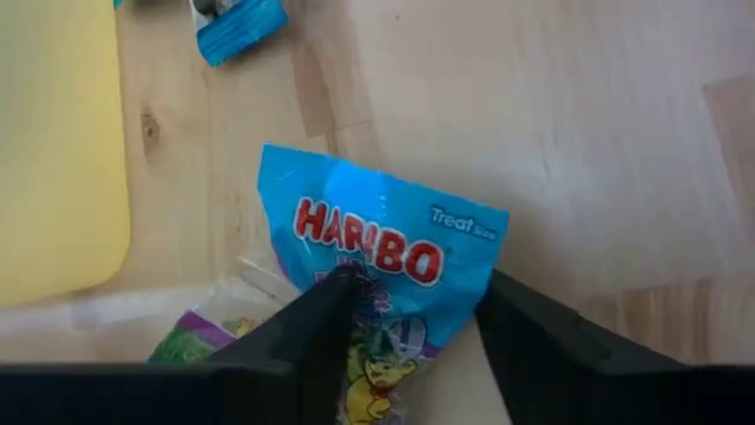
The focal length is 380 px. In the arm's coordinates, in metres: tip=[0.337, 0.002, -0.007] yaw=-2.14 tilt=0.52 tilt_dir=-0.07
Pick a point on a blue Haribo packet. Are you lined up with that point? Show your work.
Blue Haribo packet: at (383, 241)
Going straight down, the gripper lands at: (416, 282)
Error right in the image: about -0.004 m
Error up in the image: about 0.012 m
Image right, in the arm's axes = (cos(yaw), sin(yaw)) = (cos(-2.14), sin(-2.14)) = (-0.539, -0.842)
Image up, in the arm's axes = (-sin(yaw), cos(yaw)) = (0.842, -0.539)
Move = error right * image right + error up * image up = -0.004 * (-0.539, -0.842) + 0.012 * (0.842, -0.539) = (0.012, -0.003) m
Target = tip + move = (0.337, 0.002) + (0.012, -0.003) = (0.349, -0.001) m
Length of the move = sqrt(0.012^2 + (-0.003)^2) = 0.012 m
Lined up (within 0.02 m)? 0.012 < 0.02, so yes
